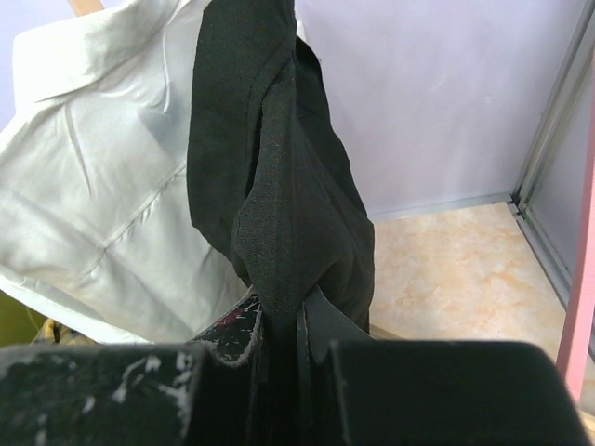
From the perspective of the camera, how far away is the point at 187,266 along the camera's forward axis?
0.388m

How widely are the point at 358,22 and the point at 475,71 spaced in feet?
0.650

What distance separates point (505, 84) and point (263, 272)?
607mm

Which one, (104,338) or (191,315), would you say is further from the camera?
(191,315)

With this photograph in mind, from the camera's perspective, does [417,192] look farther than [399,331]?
Yes

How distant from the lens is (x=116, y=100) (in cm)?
27.8

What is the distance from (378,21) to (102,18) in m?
0.367

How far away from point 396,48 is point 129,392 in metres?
0.571

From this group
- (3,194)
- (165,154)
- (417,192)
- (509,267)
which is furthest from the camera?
(417,192)

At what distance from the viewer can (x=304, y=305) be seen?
0.333 ft

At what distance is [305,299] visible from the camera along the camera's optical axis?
106 mm

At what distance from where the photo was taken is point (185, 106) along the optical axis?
0.322 m

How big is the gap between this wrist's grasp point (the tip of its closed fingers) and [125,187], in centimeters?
21.5

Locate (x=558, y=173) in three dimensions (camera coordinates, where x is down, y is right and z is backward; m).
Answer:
(-0.092, 0.456, -0.629)

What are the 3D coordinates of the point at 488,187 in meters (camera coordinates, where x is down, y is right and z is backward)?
(-0.078, 0.381, -0.720)

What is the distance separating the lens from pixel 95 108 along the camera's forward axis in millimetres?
269

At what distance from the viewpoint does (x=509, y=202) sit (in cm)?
71.4

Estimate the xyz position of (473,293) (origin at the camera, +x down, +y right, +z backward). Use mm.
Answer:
(112, 294, -603)

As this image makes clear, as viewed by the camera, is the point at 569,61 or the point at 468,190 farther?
the point at 468,190

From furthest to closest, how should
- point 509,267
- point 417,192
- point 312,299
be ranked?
point 417,192, point 509,267, point 312,299

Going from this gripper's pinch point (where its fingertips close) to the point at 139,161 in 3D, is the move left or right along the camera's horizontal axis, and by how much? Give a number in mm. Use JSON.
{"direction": "left", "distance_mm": 129}

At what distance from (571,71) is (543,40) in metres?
0.065

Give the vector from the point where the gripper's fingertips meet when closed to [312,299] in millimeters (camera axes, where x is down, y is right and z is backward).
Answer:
(1, 8, 43)

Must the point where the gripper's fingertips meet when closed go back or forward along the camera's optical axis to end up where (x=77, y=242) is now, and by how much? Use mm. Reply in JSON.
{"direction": "forward", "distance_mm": 136}

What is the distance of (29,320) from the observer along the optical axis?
2.039 ft

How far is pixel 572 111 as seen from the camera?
1.849 feet

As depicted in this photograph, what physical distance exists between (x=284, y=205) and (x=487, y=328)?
1.846 ft
